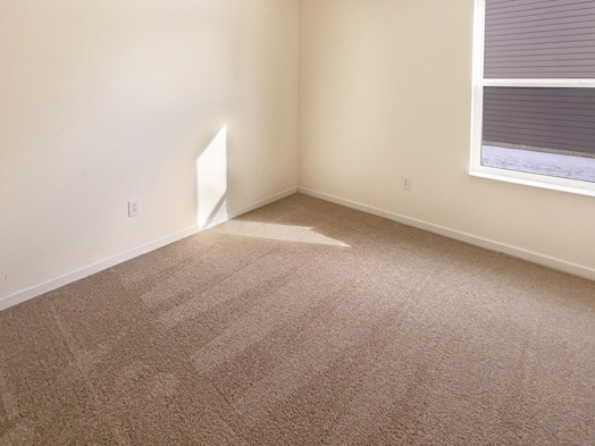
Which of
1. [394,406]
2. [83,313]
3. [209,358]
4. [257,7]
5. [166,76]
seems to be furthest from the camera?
[257,7]

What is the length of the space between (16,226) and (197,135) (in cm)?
162

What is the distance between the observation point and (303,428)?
1870 millimetres

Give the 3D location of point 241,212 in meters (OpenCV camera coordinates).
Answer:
(-0.58, -0.11, 4.67)

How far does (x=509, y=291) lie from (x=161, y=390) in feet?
7.38

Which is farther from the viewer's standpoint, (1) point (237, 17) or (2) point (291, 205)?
(2) point (291, 205)

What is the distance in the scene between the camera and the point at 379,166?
175 inches

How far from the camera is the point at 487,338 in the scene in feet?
8.00

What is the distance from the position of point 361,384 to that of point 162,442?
2.94ft

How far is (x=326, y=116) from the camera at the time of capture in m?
4.84

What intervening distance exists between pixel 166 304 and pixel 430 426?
177 centimetres

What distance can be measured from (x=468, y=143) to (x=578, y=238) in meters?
1.12

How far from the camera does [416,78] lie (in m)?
3.91

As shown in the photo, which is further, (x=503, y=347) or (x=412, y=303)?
(x=412, y=303)

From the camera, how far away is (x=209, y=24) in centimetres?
389

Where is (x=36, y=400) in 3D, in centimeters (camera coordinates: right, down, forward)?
(-117, 80, 209)

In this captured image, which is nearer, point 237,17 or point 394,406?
point 394,406

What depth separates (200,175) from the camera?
13.5ft

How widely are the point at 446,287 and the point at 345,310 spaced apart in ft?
2.54

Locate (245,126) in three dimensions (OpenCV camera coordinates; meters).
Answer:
(-0.52, -0.98, 4.51)

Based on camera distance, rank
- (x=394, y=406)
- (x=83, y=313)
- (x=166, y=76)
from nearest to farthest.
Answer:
1. (x=394, y=406)
2. (x=83, y=313)
3. (x=166, y=76)

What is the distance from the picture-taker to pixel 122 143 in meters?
3.40

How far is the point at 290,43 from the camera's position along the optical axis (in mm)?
4837
